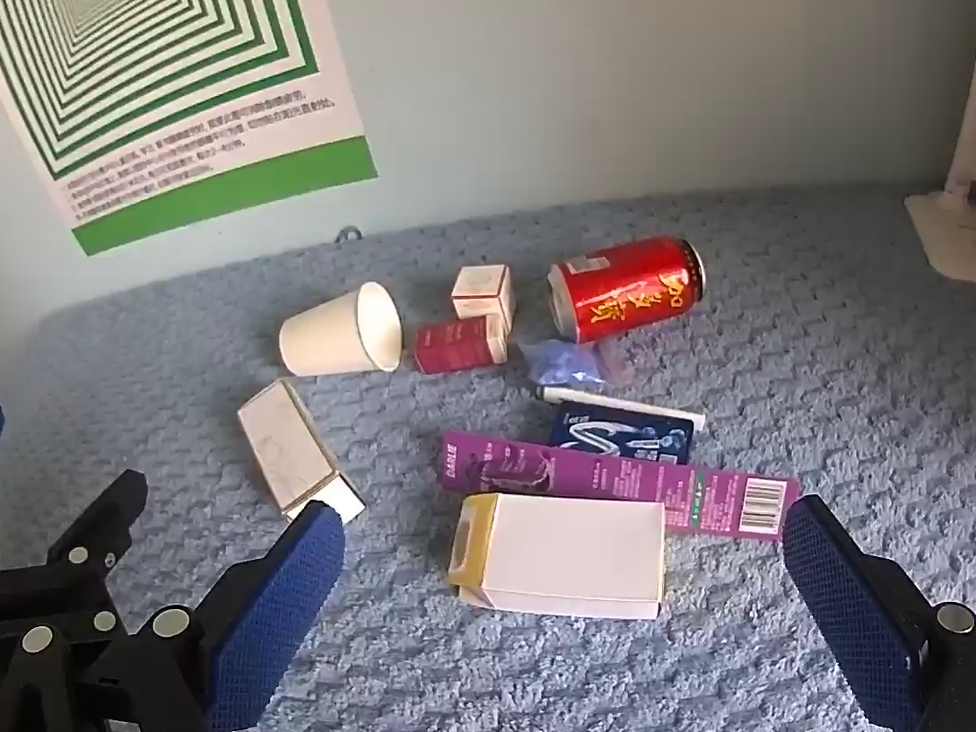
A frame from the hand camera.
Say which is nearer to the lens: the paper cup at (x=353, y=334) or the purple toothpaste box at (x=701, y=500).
The purple toothpaste box
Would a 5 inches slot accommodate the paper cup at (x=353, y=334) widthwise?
Yes
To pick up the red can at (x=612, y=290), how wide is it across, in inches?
2.5 inches
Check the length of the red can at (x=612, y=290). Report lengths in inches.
4.7 inches
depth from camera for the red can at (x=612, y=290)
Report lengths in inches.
15.4 inches
